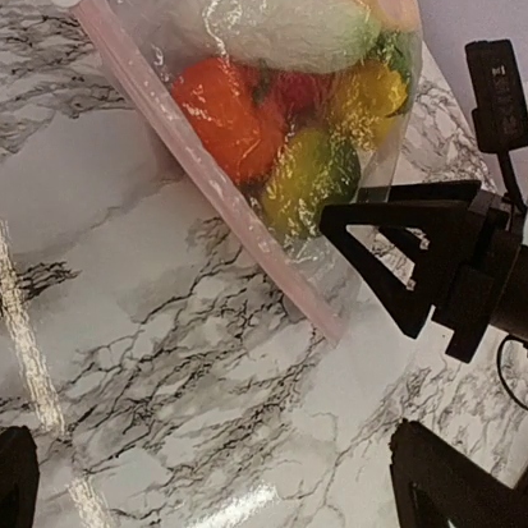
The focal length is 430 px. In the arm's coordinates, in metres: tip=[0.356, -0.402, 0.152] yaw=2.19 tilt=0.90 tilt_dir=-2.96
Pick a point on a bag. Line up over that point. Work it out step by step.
Bag: pixel (271, 68)
Going straight down, the gripper lands at: (90, 416)
Offset right in the image ~ 0.072 m
Offset up in the image ~ 0.193 m
Image right, in the arm's axes = (cos(yaw), sin(yaw)) = (cos(2.19), sin(2.19)) = (-0.580, 0.814)
Image up, in the arm's axes = (-sin(yaw), cos(yaw)) = (-0.814, -0.580)
Move = offset right * image right + offset up * image up = 0.072 * (-0.580, 0.814) + 0.193 * (-0.814, -0.580) = (-0.199, -0.053) m
New position = tip + move = (0.356, -0.402) + (-0.199, -0.053) = (0.157, -0.455) m
Distance to move = sqrt((-0.199)**2 + (-0.053)**2) = 0.206 m
Lined up before moving (within 0.02 m)? 0.206 >= 0.02, so no
